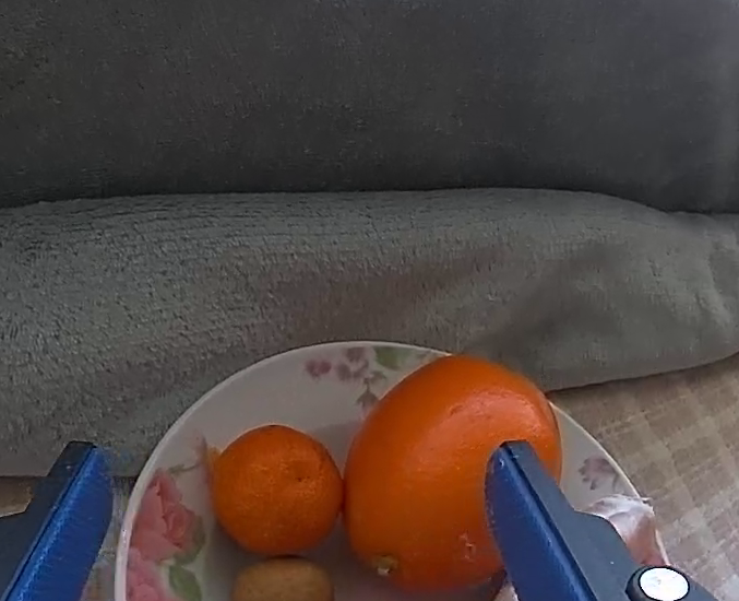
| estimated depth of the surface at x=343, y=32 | 18 centimetres |
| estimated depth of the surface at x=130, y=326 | 18 centimetres |
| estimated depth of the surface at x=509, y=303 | 25 centimetres |
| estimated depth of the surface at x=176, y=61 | 17 centimetres |
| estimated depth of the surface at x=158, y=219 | 19 centimetres |
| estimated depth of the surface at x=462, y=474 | 17 centimetres |
